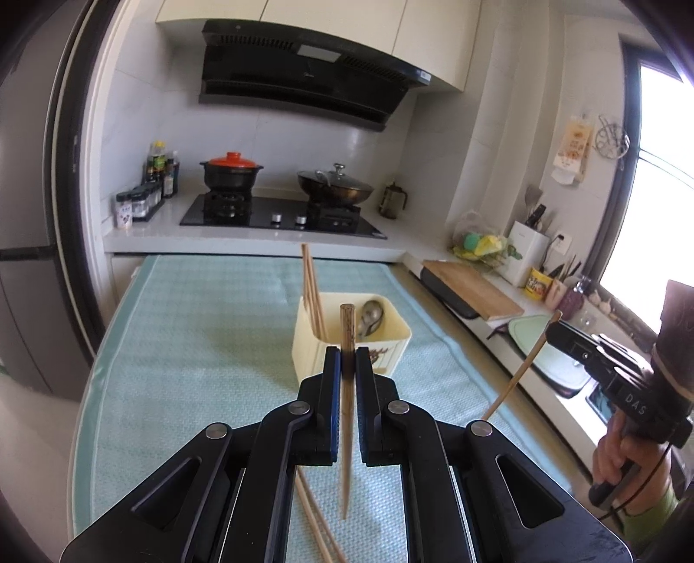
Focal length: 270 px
How far are the clay pot at column 231, row 173 and the green mat at column 195, row 346 from each other? Use centimetres. Answer in JSON.
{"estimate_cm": 65.1}
Estimate how far from the lens the clay pot at column 231, row 173 is. Use centimetres. Answer in JSON.
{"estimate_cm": 81.6}
If I'm looking through this camera, how far away is the wok at column 336, row 186? Use centimetres. Answer in JSON.
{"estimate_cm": 91.4}
Can you tell me whether the metal spoon at column 371, row 318 or the cutting board at column 472, row 287 is closer to the camera? Answer in JSON.
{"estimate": "metal spoon"}
